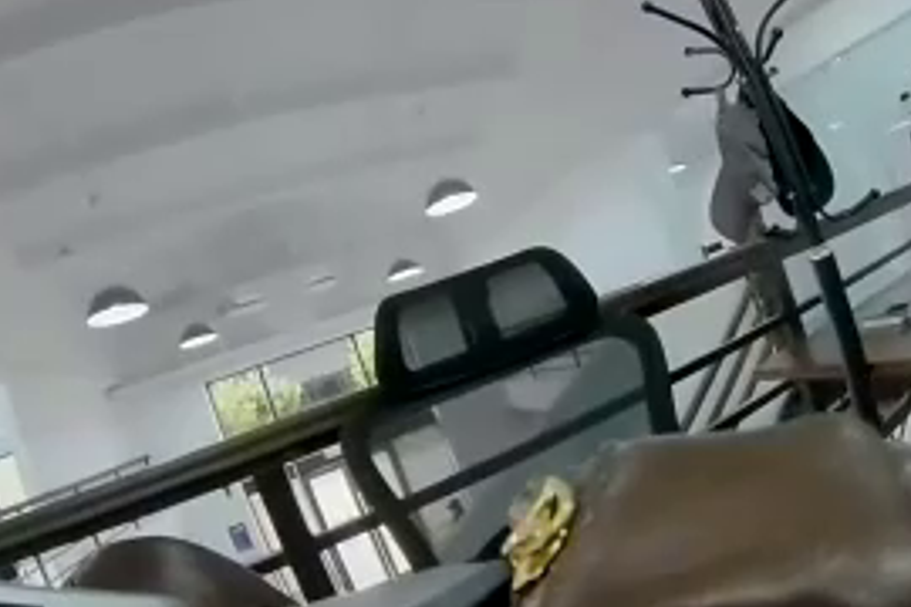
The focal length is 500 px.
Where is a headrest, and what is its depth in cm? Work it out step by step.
Position in the image: (494, 322)
Edges: (375, 360), (589, 286)
Size in the image = √((589 − 375)² + (360 − 286)²) = 226 px
True size ≈ 34.6 cm
Depth = focal length × true size ÷ size in the image = 500 × 34.6 ÷ 226 = 76.5 cm
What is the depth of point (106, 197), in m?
3.61
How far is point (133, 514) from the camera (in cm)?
71.6
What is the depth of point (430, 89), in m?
4.30
